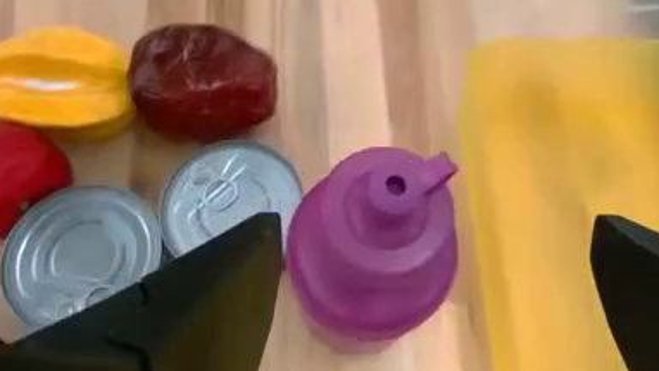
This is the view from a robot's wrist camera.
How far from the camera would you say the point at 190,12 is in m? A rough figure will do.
0.43 m
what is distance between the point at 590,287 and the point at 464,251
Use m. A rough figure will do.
0.08 m
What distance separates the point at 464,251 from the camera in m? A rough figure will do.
0.37 m
